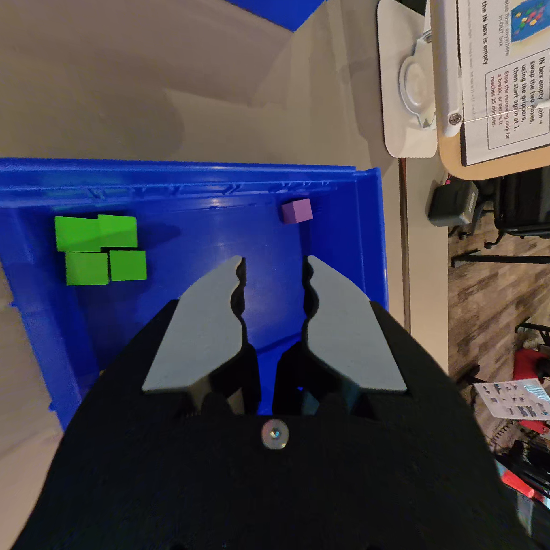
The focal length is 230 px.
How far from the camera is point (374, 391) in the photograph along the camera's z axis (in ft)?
0.205

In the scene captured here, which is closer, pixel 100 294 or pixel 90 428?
pixel 90 428

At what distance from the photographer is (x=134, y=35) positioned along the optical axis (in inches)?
7.92

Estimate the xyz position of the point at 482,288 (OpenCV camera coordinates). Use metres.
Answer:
(2.188, 0.148, 2.457)

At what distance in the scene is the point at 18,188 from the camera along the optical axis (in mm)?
120

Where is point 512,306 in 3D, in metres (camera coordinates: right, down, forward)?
(3.088, 0.415, 3.026)

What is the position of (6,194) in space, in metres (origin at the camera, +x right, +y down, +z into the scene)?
(-0.145, -0.043, 0.125)

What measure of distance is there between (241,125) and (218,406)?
28.3 cm

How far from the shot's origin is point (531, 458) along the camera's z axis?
326.2cm

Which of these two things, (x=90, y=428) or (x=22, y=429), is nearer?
(x=90, y=428)

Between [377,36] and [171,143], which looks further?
[377,36]

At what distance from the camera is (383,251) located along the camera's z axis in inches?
9.69

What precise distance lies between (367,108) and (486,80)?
0.139 meters

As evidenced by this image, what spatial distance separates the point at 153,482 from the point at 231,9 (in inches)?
14.61

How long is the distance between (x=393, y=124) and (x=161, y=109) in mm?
361

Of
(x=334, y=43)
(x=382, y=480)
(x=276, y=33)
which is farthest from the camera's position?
(x=334, y=43)

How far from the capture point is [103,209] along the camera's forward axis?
17.8 centimetres

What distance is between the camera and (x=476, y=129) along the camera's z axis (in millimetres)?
283

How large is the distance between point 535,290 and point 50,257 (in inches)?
208.39

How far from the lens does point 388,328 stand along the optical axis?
0.082 m

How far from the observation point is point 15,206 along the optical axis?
13.9 cm

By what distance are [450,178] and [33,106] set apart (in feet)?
2.112

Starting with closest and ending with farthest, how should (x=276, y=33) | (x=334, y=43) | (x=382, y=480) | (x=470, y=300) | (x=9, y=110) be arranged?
(x=382, y=480)
(x=9, y=110)
(x=276, y=33)
(x=334, y=43)
(x=470, y=300)
